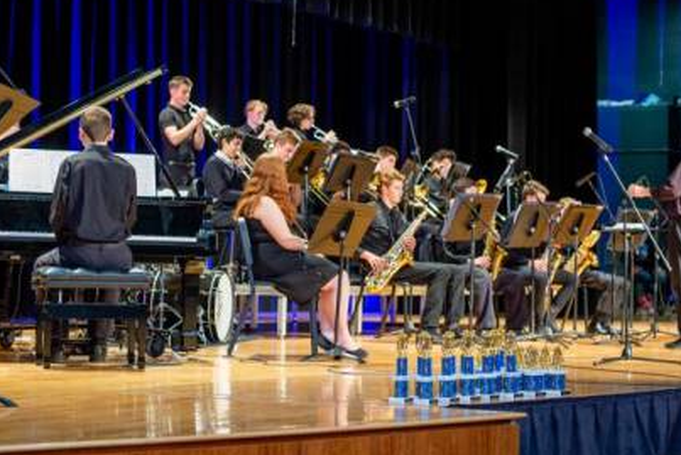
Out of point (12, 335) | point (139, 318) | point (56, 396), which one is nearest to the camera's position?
point (56, 396)

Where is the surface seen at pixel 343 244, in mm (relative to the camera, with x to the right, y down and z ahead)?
(19, 91, 7453)

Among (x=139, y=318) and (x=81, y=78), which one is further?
(x=81, y=78)

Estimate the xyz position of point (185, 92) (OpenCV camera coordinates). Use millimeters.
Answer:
(-1090, -949, 9679)

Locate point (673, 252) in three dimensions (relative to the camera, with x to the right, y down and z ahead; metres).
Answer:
(2.28, 0.17, 9.32)

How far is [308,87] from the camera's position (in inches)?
552

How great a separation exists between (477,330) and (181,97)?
8.67 ft

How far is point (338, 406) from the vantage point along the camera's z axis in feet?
17.3

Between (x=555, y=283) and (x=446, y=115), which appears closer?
(x=555, y=283)

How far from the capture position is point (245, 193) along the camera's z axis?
761 centimetres

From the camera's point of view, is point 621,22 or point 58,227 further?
point 621,22

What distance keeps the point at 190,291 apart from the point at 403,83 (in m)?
7.00

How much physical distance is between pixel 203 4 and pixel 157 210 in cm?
549

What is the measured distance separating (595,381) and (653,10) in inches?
388

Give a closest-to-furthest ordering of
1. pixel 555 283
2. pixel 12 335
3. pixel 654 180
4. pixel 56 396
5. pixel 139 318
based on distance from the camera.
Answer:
pixel 56 396, pixel 139 318, pixel 12 335, pixel 555 283, pixel 654 180

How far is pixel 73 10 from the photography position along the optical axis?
476 inches

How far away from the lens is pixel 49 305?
6859mm

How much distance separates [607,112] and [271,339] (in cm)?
705

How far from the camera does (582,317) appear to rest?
14.1m

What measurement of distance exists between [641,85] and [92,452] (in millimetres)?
12382

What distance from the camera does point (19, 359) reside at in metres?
7.65

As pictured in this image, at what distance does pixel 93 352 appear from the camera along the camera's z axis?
7437 mm

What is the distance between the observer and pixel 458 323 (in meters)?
9.58
